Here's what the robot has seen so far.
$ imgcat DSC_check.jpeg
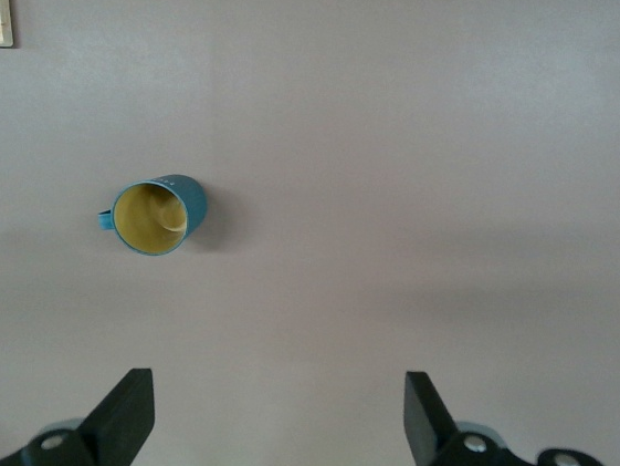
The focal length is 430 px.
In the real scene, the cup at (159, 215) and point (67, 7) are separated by 26.7 cm, point to point.
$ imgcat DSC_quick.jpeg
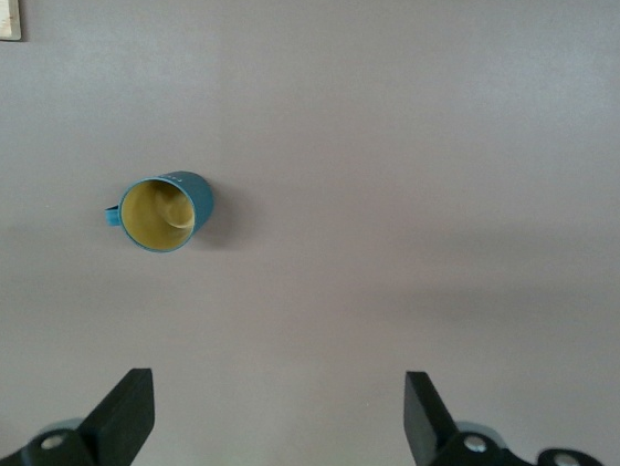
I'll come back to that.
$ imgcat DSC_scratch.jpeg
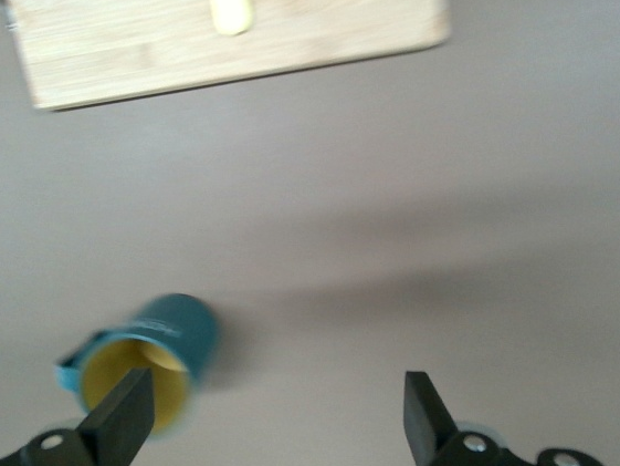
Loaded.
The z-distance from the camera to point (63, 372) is 32.0 cm.
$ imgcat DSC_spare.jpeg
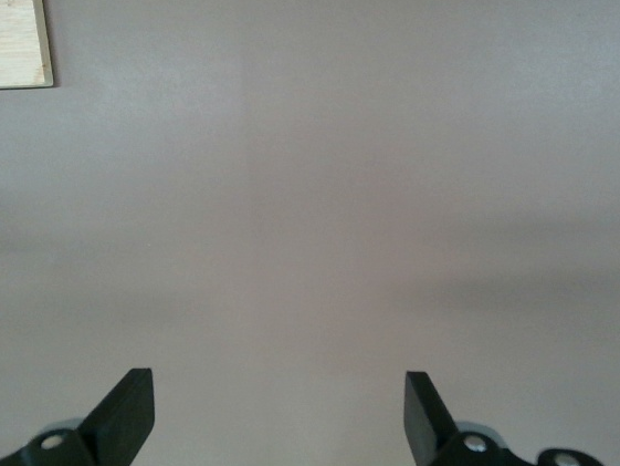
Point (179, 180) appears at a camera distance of 54.3 cm.
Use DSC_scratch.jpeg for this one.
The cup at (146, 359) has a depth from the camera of 36.7 cm.
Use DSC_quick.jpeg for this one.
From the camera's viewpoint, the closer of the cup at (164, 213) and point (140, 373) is point (140, 373).
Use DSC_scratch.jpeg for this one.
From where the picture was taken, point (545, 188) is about 36.2 cm away.
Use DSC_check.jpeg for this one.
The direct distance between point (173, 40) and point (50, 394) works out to 51.8 cm.
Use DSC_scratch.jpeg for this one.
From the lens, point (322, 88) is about 35.4 cm away.
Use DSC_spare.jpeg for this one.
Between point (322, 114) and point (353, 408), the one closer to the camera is point (322, 114).
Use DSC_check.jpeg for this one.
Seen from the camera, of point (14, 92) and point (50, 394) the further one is point (50, 394).
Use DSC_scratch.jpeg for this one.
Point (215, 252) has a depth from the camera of 38.1 cm.
